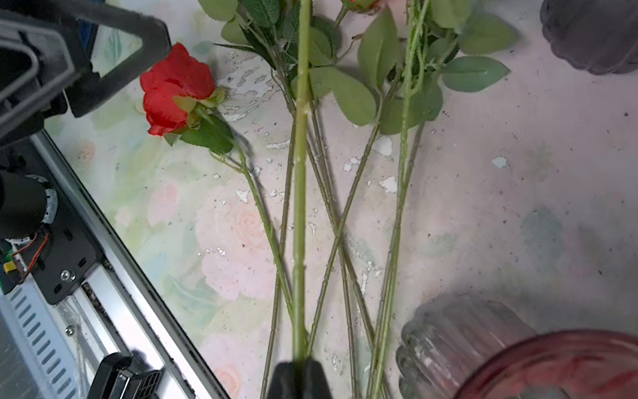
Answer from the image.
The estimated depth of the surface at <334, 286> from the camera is 0.34 m.
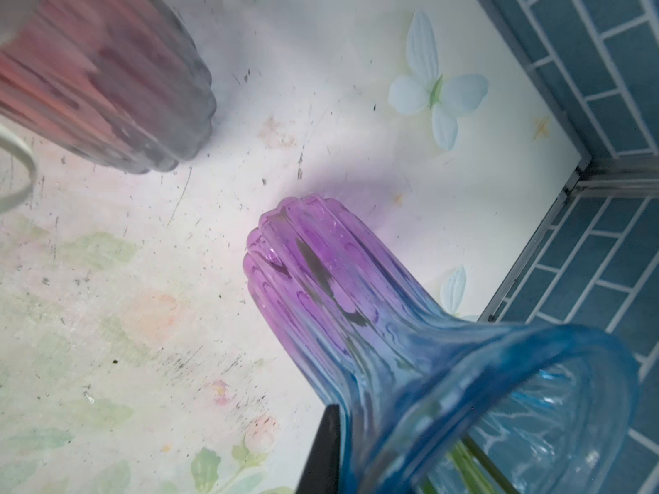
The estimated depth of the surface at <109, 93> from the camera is 0.13 m.
